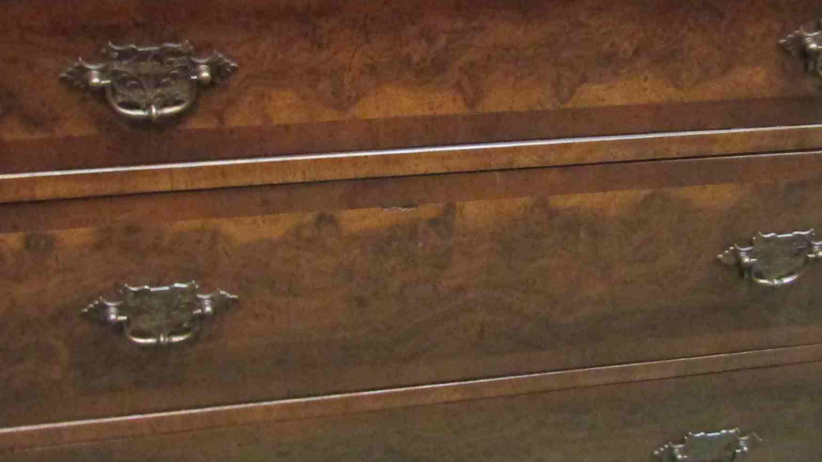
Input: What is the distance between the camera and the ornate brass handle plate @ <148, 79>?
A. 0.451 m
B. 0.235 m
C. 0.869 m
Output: C
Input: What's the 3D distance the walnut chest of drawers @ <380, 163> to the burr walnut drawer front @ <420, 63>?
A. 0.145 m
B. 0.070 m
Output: B
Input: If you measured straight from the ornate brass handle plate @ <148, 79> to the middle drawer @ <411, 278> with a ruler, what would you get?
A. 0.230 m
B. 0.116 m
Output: A
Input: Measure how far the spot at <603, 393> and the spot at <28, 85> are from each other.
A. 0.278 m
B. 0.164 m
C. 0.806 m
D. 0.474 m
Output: D
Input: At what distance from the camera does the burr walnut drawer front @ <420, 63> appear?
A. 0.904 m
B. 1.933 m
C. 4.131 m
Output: A
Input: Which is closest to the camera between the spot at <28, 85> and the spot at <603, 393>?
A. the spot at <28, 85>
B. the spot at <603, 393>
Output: A
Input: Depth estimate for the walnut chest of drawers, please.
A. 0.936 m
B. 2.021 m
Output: A
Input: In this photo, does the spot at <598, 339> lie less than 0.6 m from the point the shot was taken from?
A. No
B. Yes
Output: A
